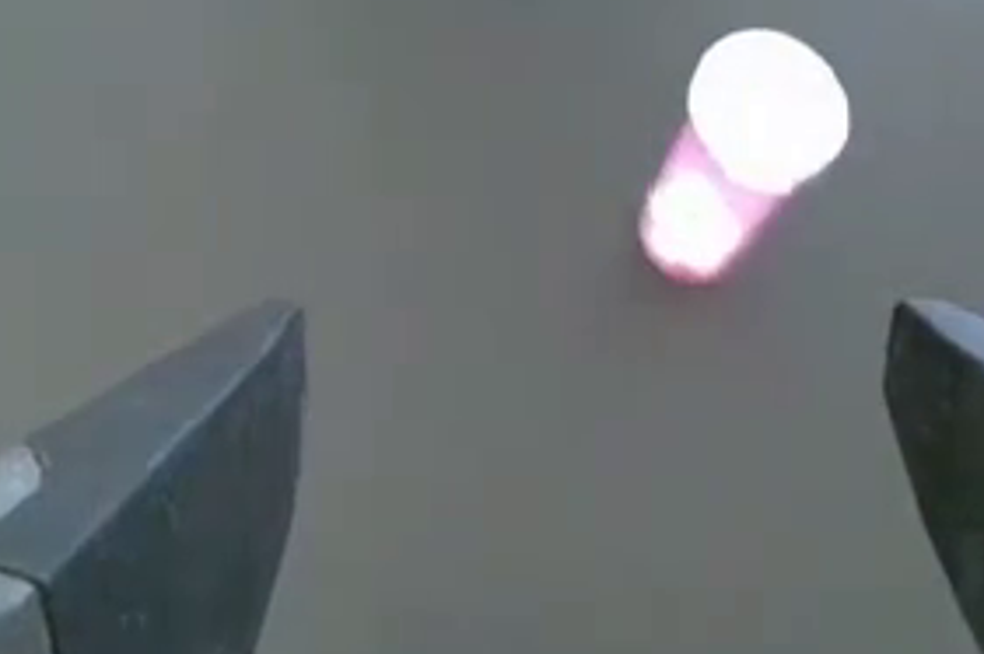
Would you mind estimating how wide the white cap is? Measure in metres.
The white cap: about 0.026 m.

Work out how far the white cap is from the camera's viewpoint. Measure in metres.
0.203 m.

